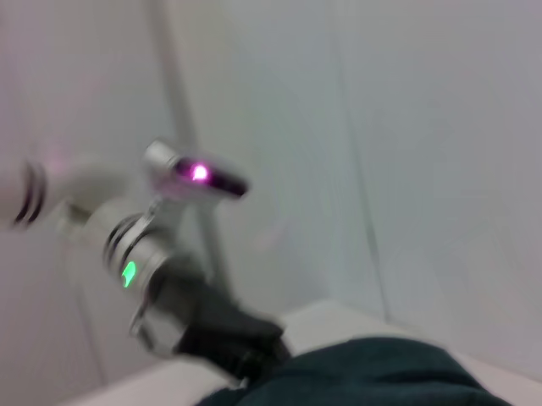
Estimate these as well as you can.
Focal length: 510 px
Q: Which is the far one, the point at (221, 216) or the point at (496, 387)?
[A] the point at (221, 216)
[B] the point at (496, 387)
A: A
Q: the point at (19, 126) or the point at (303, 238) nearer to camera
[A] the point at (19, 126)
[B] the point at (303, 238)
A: B
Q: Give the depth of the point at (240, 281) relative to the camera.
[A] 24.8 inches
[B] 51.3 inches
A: B
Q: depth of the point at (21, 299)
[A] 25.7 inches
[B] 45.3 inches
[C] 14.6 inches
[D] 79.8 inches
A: B
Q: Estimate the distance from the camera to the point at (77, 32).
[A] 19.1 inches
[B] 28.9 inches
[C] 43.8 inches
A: C
